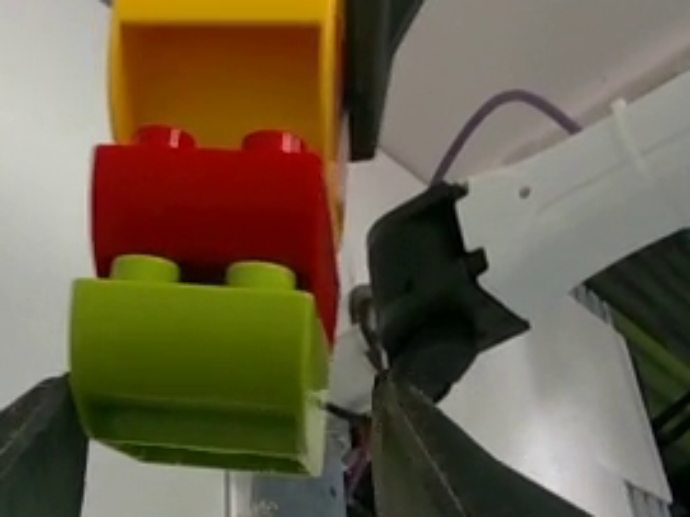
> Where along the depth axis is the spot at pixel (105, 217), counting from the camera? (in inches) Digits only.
5.2
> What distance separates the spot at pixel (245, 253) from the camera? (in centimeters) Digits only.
13.4
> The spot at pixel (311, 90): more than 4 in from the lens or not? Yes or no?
yes
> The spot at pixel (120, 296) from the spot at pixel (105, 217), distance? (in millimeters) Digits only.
12
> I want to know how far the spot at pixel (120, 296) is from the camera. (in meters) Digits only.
0.127
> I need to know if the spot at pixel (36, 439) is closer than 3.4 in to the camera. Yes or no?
no
